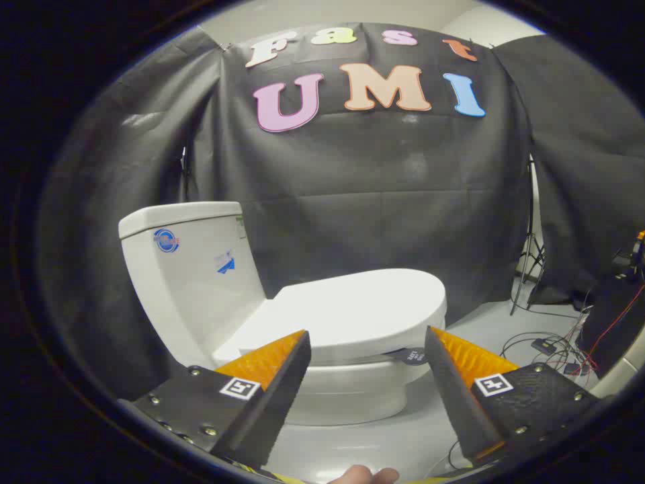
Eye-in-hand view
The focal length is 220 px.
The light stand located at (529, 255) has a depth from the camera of 0.824 m.
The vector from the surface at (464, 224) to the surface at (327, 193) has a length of 0.546 m.
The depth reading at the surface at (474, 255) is 0.758 m.
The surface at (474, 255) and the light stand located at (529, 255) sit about 0.510 m from each other.
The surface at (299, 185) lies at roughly 0.778 m from the camera.
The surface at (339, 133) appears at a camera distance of 0.724 m.
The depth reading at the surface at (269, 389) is 0.076 m.
